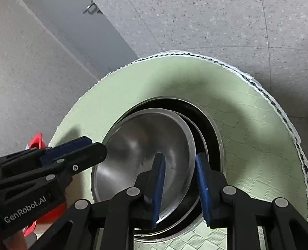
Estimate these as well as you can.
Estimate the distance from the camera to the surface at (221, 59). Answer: 79 cm
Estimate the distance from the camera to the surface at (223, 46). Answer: 71 cm
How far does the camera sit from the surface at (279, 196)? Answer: 12 cm
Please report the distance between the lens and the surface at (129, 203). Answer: 7 cm
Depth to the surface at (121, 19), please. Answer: 84 cm
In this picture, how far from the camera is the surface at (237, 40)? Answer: 64 cm
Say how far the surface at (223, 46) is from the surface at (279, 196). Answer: 77 cm
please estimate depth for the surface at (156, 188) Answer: 9 cm
